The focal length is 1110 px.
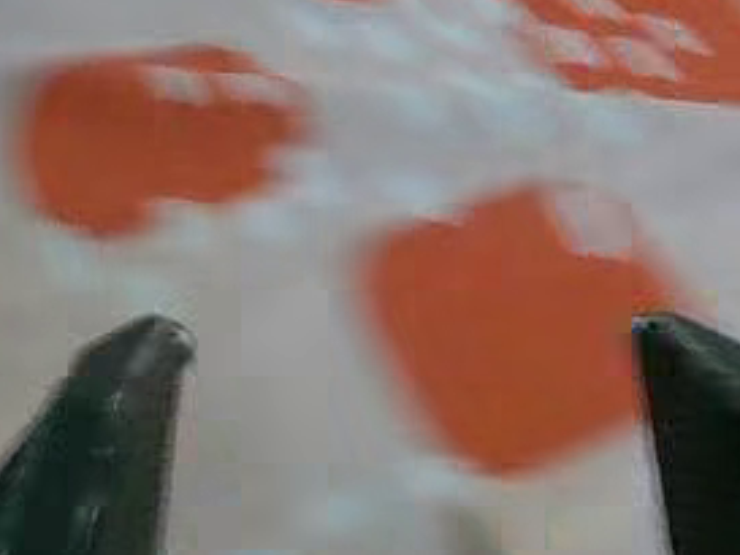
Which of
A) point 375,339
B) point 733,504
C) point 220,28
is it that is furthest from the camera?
point 220,28

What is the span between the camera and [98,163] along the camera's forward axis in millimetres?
241

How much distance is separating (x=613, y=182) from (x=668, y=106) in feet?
0.09

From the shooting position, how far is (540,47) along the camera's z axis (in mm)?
258

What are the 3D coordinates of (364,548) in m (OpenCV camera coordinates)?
(-0.001, 0.039, 0.167)

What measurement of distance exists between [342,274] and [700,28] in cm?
12.0

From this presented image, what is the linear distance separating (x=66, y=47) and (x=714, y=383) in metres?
0.22

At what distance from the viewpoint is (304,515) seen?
0.563 ft

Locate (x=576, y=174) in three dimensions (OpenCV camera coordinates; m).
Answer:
(0.041, -0.021, 0.223)

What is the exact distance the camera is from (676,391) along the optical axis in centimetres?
10.5

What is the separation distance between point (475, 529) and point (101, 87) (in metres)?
0.14

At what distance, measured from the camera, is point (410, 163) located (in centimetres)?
23.0

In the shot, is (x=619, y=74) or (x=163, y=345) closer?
(x=163, y=345)

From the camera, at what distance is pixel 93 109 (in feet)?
0.82

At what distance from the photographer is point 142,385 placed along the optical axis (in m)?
0.10

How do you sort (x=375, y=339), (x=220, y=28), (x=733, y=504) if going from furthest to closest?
(x=220, y=28) → (x=375, y=339) → (x=733, y=504)

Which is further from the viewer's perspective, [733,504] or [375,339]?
[375,339]

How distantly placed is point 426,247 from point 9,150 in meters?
0.10

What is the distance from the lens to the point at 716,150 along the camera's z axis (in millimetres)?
222

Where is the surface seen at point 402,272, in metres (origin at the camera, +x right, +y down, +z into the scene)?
(0.006, -0.001, 0.209)

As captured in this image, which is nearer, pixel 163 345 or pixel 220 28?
pixel 163 345

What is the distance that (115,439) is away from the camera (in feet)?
0.29

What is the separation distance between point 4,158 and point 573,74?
130 mm
